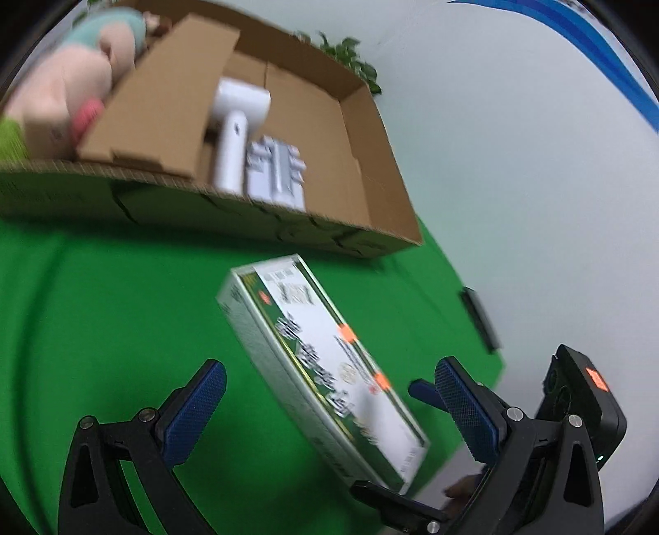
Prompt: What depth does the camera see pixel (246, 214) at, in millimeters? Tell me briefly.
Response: Measured from the camera, pixel (246, 214) is 167 mm away.

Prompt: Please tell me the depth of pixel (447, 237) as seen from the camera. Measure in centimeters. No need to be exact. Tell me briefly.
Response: From the viewpoint of this photo, pixel (447, 237) is 67 cm away.

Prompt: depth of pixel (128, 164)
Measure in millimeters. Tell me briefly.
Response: Pixel (128, 164) is at a depth of 95 mm.

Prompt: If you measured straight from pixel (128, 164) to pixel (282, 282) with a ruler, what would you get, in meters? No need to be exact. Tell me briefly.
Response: distance from pixel (128, 164) to pixel (282, 282) is roughly 0.12 m

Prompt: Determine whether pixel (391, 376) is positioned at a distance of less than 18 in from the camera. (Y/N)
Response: Y

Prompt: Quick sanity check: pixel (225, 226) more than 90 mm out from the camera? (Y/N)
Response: Y

